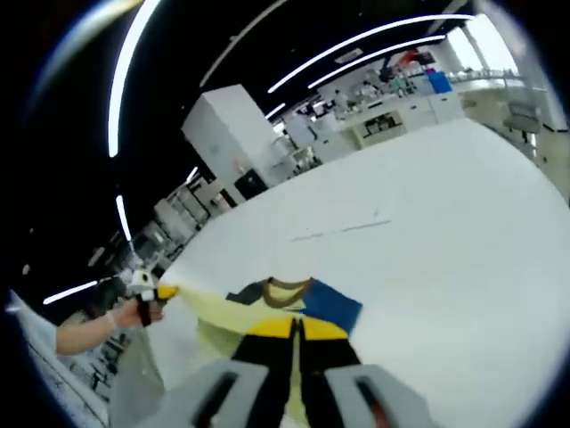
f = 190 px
- Please report the distance between the lens and the spot at (x=207, y=213). Answer in cm.
- 602.0 cm.
- What's the distance from my viewpoint to the spot at (x=380, y=95)? Answer in cm.
- 397.5 cm.
- Give me the depth of the spot at (x=183, y=271). Answer in cm.
- 104.0 cm.
- Which is the more faraway one, the spot at (x=434, y=328) or the spot at (x=186, y=221)?
- The spot at (x=186, y=221).
- What is the distance between the camera and the spot at (x=449, y=234)? Answer in cm.
- 23.4 cm.
- is the camera less than 15 cm away from the spot at (x=338, y=288)
- No.
